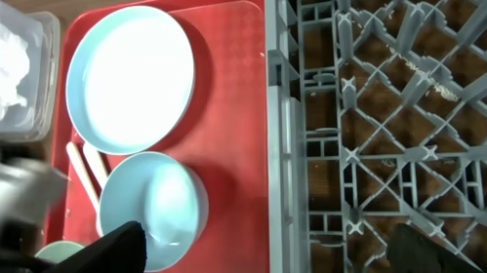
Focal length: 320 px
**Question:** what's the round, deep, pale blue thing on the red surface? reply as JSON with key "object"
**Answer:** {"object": "bowl"}

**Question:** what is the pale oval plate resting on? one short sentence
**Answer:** The plate is resting on a red tray.

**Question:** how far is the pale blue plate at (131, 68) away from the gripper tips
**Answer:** approx 37 cm

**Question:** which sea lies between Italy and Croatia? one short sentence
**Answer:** The Adriatic Sea lies between Italy and Croatia.

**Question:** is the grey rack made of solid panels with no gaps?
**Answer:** No, it's an open lattice.

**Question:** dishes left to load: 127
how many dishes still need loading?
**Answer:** 127 dishes

